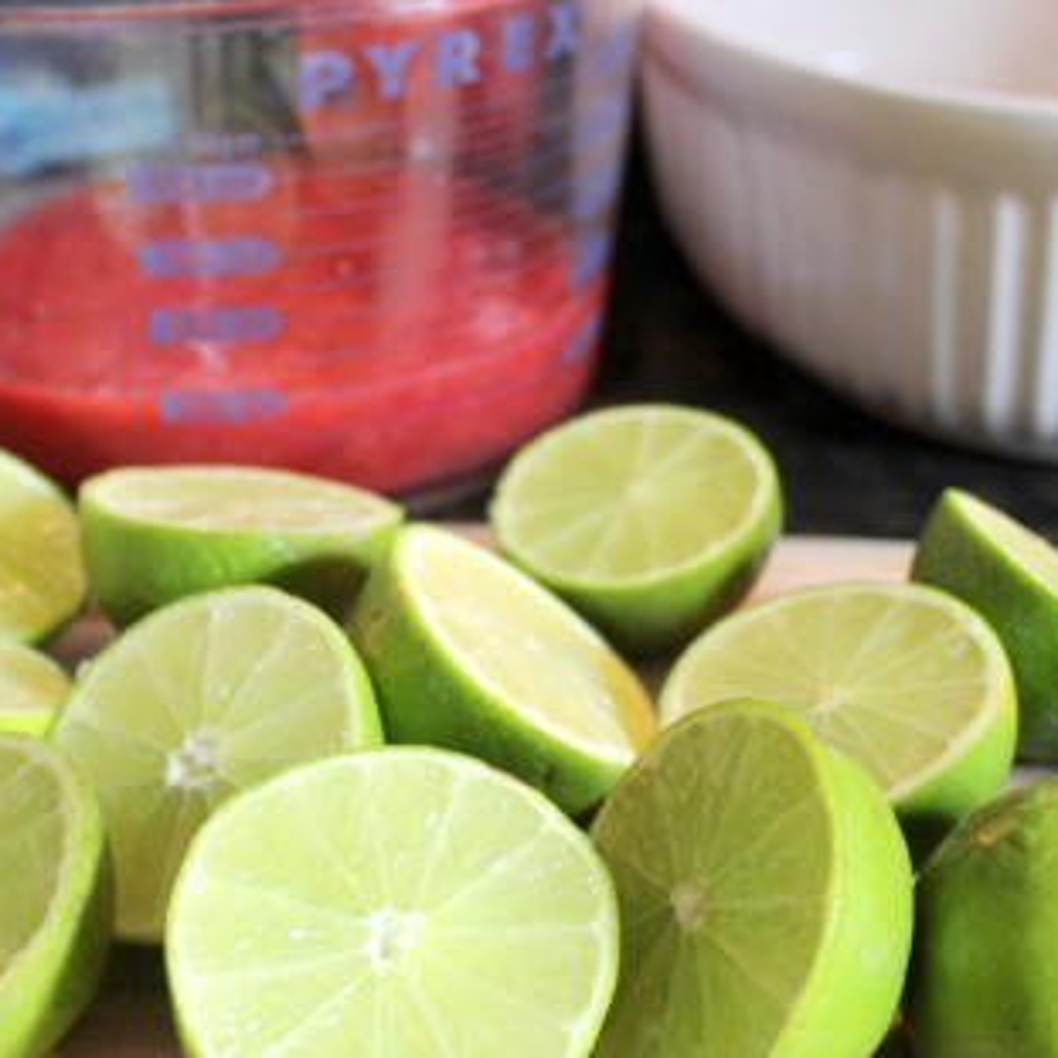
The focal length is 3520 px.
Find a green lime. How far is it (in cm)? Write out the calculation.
Location: (205, 726)
Edges: (103, 824), (318, 610)
Span in the image = sqrt((318 - 103)^2 + (824 - 610)^2) = 303 px
Actual span ≈ 4.8 cm
Depth = focal length * actual span / span in the image = 3520 * 4.8 / 303 = 55.8 cm
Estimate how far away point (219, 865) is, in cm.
51.1
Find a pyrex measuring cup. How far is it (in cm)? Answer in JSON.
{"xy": [185, 147], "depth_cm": 64.9}
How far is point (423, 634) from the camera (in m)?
0.560
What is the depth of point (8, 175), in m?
0.702
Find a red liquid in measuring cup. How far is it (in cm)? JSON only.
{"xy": [273, 328], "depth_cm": 65.0}
